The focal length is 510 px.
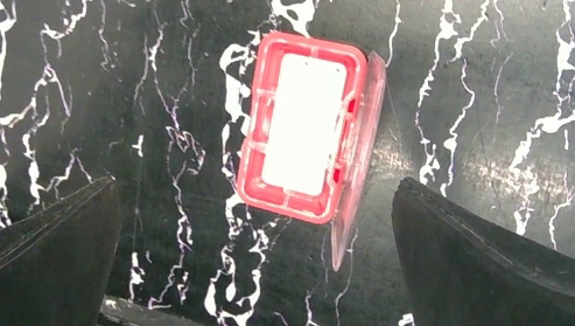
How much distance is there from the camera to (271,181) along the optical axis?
346mm

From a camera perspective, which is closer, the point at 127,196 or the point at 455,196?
the point at 455,196

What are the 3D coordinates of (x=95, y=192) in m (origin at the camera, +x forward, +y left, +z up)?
(0.129, 0.050, -0.007)

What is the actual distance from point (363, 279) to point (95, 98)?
232mm

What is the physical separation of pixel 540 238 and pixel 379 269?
10.1cm

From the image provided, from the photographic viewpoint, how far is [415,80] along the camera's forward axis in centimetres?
31.1

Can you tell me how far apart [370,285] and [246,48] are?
7.11 inches

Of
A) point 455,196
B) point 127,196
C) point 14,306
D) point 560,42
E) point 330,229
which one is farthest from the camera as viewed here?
point 127,196

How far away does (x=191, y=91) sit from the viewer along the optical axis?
0.347 m

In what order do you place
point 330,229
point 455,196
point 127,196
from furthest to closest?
point 127,196, point 330,229, point 455,196

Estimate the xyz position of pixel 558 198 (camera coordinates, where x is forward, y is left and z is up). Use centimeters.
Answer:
(31.1, -16.1, -2.0)

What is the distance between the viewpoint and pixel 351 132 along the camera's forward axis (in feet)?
1.039

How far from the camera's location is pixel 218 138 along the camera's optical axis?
0.352m

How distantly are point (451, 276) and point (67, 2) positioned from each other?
1.114 feet

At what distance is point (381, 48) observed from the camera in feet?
1.016

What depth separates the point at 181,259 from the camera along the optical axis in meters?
0.386

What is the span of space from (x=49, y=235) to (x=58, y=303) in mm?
16

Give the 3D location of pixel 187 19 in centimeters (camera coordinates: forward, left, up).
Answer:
(33.3, 6.8, 9.7)

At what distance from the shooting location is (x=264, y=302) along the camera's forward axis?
1.243 feet

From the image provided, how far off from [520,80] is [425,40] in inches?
2.32

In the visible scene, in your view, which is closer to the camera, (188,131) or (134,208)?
(188,131)

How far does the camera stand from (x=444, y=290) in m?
0.112

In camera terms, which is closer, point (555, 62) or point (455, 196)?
point (555, 62)
